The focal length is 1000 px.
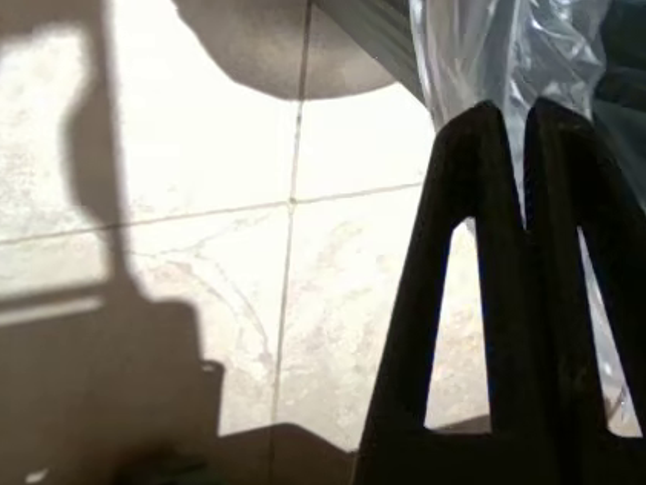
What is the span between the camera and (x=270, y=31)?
0.602 meters

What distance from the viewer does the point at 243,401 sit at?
73.2 centimetres

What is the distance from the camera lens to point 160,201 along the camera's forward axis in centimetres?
62.5

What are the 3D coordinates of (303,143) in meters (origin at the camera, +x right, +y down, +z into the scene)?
(-0.015, -0.065, 0.648)

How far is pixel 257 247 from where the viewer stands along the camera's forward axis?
672 millimetres

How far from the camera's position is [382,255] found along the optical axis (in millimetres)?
725

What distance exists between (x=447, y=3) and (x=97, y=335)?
0.429 metres

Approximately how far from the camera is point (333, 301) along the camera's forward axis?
0.723 m

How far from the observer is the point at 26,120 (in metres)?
0.567

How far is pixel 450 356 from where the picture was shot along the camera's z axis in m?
0.846

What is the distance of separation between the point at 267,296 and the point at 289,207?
0.068 metres

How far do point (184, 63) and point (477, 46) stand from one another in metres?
0.336

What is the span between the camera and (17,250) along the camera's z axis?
1.974 ft

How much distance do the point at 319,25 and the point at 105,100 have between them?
137mm

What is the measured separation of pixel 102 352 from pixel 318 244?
0.157m

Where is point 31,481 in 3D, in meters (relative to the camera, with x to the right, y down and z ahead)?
(-0.192, 0.155, 0.687)

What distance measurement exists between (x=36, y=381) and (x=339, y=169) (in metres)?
0.234

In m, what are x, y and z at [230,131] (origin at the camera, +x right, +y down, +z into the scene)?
(-0.059, -0.070, 0.623)
